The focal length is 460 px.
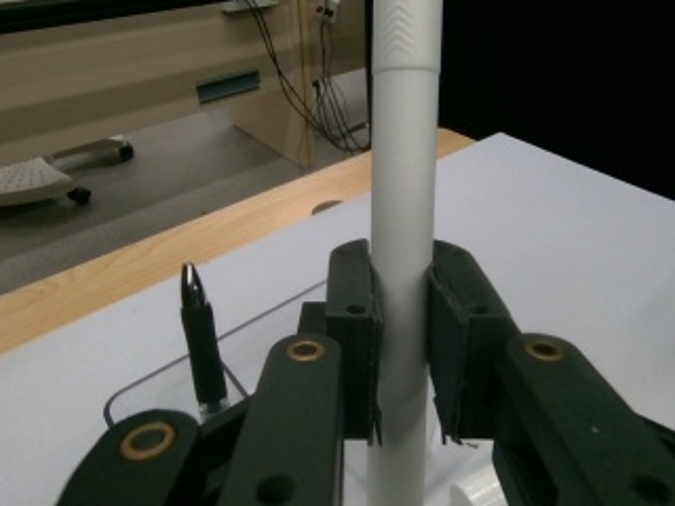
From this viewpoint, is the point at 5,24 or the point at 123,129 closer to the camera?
the point at 5,24

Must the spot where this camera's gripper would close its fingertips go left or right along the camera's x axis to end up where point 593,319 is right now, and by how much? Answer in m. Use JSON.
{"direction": "right", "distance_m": 0.173}

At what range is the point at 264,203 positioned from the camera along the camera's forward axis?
49.5 centimetres

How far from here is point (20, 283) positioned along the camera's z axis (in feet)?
4.353

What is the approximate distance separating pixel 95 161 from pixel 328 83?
100.7 cm

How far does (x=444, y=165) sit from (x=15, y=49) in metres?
1.115

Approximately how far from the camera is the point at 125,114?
1331 mm

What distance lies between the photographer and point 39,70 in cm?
114.0

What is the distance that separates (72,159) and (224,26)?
0.985 meters

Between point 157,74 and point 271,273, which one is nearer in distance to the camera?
point 271,273

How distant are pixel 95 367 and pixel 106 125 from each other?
3.960 ft

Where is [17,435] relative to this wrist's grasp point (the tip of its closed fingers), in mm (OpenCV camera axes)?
(-196, 97, 152)

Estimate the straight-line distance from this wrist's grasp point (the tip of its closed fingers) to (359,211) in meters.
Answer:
0.331

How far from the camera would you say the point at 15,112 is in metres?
1.154

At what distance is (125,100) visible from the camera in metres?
1.307

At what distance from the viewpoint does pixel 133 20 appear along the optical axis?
121.3 cm

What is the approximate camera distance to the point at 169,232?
0.458m

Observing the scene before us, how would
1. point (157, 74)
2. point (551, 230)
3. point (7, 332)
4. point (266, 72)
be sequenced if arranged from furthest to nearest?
point (266, 72)
point (157, 74)
point (551, 230)
point (7, 332)

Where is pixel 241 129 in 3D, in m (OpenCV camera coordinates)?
(-0.442, -0.570, 2.128)

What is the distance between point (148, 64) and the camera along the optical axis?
129.7 centimetres

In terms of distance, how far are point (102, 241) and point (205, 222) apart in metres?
1.172

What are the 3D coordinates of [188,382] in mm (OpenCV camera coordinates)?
(-94, 82, 292)

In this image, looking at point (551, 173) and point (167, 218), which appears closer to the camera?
point (551, 173)

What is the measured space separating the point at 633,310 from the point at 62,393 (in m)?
0.394

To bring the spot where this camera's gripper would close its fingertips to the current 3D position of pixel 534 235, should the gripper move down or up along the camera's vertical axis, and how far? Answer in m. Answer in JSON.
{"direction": "up", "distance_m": 0.024}

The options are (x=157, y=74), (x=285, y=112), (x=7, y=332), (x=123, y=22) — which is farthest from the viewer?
(x=285, y=112)

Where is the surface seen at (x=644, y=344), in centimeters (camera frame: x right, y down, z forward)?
(21.0, 6.3, 30.5)
